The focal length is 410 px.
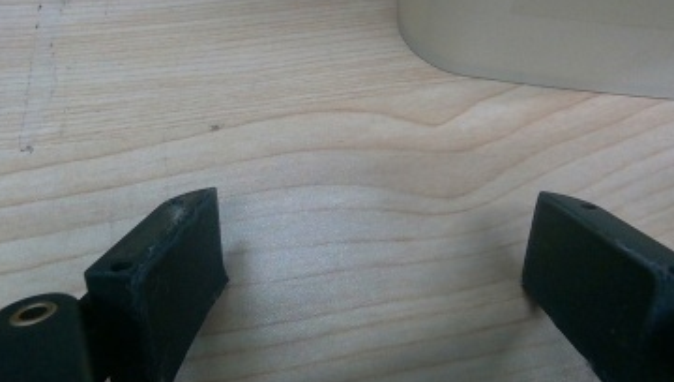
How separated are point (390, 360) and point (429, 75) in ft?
0.295

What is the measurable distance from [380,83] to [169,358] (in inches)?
3.97

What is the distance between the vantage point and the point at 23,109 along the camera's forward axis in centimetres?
13.0

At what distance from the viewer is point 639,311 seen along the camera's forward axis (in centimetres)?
6.1

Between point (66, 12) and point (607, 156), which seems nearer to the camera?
point (607, 156)

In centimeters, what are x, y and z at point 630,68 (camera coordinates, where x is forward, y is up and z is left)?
(12.1, 3.6, -8.7)

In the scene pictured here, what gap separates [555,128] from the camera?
125 mm

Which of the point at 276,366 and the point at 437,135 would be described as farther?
the point at 437,135

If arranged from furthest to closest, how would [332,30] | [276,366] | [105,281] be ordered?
[332,30] > [276,366] > [105,281]

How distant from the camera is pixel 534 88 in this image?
0.434 feet

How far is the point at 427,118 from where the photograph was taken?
127 millimetres

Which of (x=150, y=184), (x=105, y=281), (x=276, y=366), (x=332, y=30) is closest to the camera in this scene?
(x=105, y=281)

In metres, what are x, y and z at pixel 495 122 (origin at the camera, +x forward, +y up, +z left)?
(0.126, 0.021, -0.049)

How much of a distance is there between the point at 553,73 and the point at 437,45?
37mm

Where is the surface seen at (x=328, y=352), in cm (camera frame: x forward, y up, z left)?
(9.5, -3.8, 0.2)

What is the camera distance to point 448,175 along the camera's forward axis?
11.7 centimetres

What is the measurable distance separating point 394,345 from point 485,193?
49mm

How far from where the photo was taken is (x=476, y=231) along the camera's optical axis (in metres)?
0.109

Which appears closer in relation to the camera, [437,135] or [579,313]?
[579,313]

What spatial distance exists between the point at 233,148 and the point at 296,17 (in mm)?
59

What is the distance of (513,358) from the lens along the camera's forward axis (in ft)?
0.307

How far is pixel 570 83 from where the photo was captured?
0.129 metres

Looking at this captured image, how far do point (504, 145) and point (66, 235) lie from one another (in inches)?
5.00
